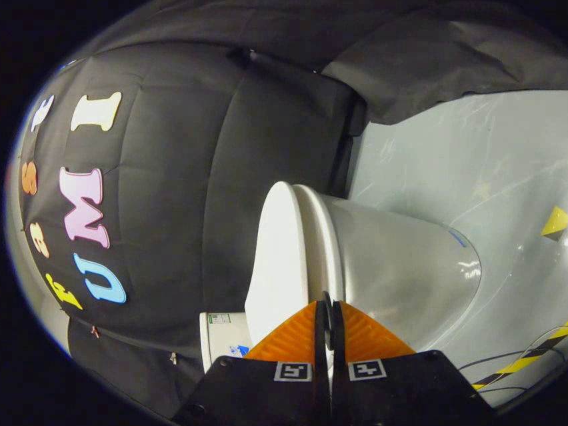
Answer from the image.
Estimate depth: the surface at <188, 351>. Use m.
Roughly 0.965m.
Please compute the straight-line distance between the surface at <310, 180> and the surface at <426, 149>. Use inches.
Roughly 16.4in.
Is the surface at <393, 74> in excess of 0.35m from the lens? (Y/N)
Y.
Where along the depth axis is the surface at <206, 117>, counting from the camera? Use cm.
Roughly 61.3cm.
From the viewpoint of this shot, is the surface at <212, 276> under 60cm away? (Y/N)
N.
